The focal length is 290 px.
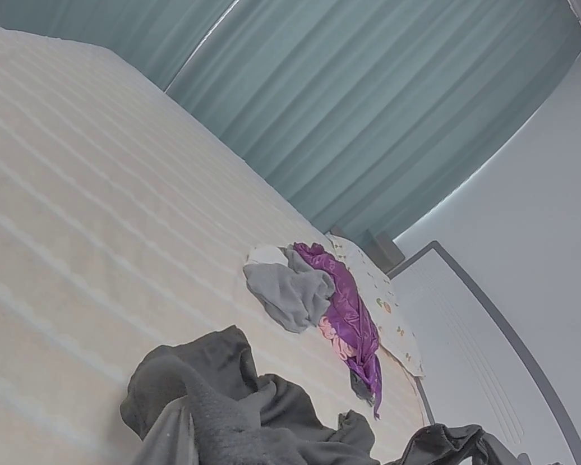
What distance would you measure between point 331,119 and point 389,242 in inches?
33.36

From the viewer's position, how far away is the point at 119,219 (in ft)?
1.298

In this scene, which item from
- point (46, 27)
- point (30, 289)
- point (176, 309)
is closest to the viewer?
point (30, 289)

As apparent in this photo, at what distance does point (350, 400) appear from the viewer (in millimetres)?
616

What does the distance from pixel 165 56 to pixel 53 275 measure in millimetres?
1621

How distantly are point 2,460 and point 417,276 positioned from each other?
172.2 centimetres

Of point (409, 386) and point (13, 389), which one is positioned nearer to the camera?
point (13, 389)

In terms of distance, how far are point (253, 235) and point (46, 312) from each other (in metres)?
0.603

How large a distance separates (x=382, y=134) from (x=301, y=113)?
491 mm

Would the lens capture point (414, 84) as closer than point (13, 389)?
No

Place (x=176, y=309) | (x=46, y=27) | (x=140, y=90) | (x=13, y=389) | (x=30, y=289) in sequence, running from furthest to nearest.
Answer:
(x=46, y=27)
(x=140, y=90)
(x=176, y=309)
(x=30, y=289)
(x=13, y=389)

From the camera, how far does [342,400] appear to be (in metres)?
0.588

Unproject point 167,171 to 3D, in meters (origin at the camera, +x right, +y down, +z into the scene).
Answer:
(-0.287, -0.150, 0.646)

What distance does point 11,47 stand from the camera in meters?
0.453

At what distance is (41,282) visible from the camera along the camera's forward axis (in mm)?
226

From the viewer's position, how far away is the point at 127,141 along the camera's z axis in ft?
1.954

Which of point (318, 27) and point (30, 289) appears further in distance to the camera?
point (318, 27)

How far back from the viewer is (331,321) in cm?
75.0

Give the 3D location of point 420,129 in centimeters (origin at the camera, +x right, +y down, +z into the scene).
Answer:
(79.7, -60.9, 171.8)

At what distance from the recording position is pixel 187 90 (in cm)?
149.7

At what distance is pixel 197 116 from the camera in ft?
5.153

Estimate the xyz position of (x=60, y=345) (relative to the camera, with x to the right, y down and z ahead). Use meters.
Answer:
(-0.214, 0.109, 0.205)

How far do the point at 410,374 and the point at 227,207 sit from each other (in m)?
1.008
